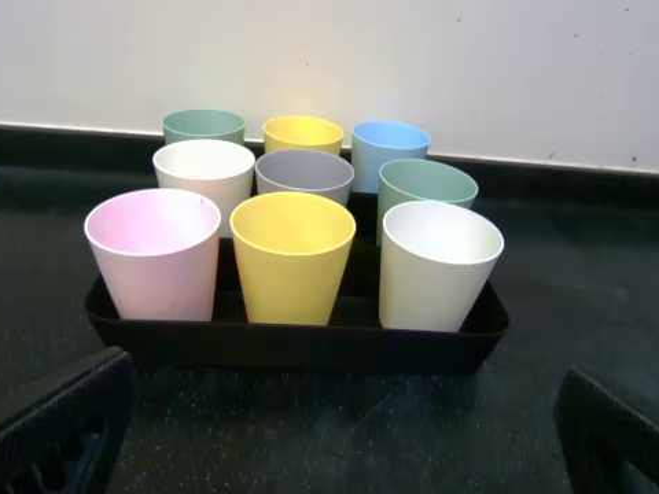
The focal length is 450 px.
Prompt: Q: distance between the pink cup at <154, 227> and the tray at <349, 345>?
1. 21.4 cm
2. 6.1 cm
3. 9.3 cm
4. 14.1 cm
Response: 4

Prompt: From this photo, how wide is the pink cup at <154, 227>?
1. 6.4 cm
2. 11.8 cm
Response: 1

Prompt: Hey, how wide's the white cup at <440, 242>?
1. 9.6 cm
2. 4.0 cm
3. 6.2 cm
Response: 3

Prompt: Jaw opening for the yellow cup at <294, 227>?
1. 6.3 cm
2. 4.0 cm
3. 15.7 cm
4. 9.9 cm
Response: 1

